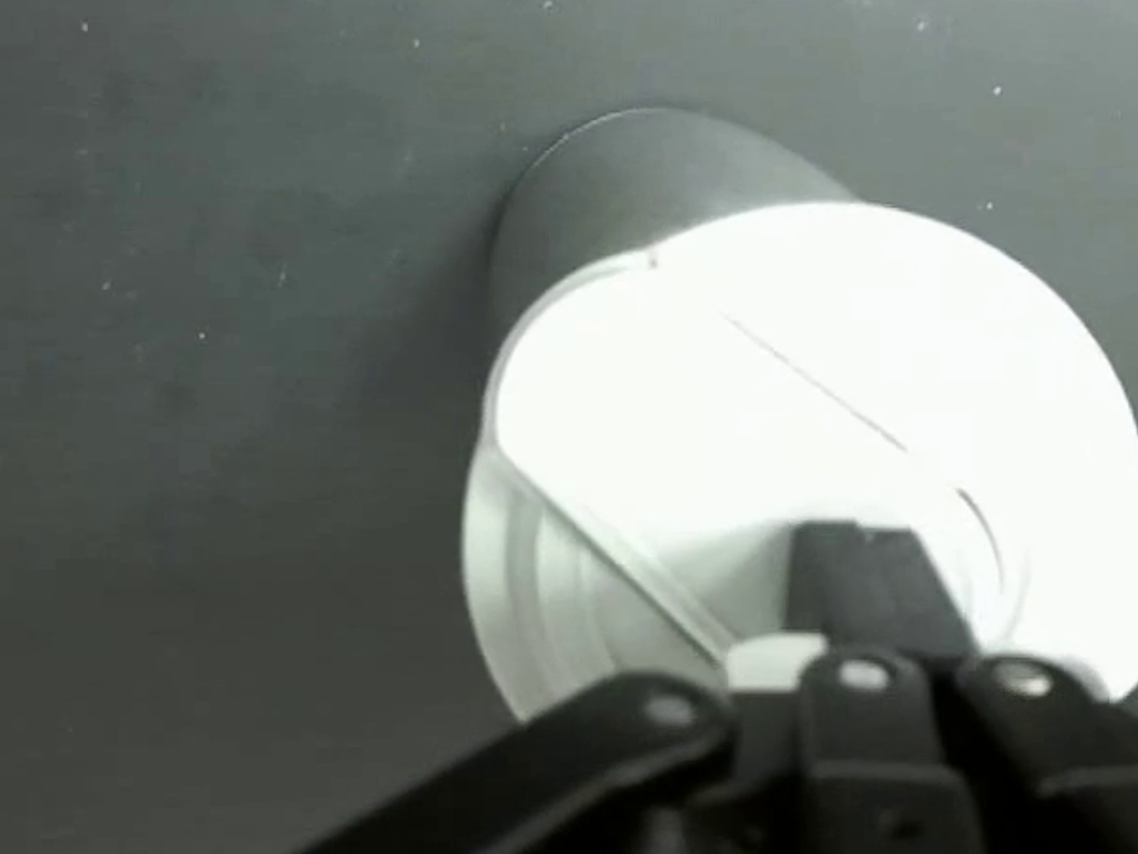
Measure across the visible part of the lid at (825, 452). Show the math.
Real size ≈ 8.4 cm
Endpoints: (474, 466), (1136, 441)
Apparent size = √((1136 - 474)² + (466 - 441)²) = 662 px
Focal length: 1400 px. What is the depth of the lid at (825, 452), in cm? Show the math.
Distance = focal length × real size / apparent size = 1400 × 8.4 / 662 = 17.8 cm
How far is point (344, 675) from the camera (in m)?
0.441
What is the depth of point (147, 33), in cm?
38.2
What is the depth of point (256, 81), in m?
0.387
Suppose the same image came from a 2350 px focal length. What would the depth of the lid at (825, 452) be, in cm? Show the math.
Distance = focal length × real size / apparent size = 2350 × 8.4 / 662 = 29.8 cm
